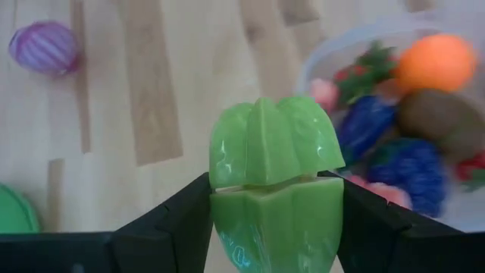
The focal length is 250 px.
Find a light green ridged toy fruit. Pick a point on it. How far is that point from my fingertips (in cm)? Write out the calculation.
Where the fingertips would meet: pixel (267, 180), depth ≈ 10.9 cm
Light green ridged toy fruit: pixel (276, 209), depth ≈ 8.1 cm
Ahead = object depth − fingertip depth = 8.1 − 10.9 = -2.8 cm
Right of the fingertips ≈ 0.1 cm
Down from the fingertips ≈ 0.5 cm
Total distance = √(ahead² + right² + down²) = √((-2.8)² + 0.1² + 0.5²) = 2.8 cm
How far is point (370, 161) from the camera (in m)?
0.193
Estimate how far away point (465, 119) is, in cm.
17.4
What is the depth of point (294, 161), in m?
0.082
